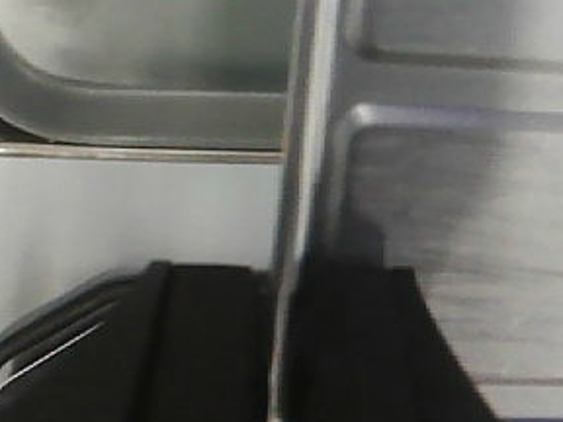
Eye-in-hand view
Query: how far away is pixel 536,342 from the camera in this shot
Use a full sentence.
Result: Pixel 536,342 has a depth from the camera of 0.142 meters.
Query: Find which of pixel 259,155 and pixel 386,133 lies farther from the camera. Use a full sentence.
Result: Of pixel 259,155 and pixel 386,133, the one with the larger depth is pixel 259,155.
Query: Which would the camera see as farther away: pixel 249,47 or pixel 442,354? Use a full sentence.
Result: For pixel 249,47 versus pixel 442,354, the deeper object is pixel 249,47.
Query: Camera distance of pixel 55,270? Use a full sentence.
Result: From the lens, pixel 55,270 is about 1.002 meters away.
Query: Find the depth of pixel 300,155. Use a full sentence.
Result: Pixel 300,155 lies at roughly 0.125 meters from the camera.
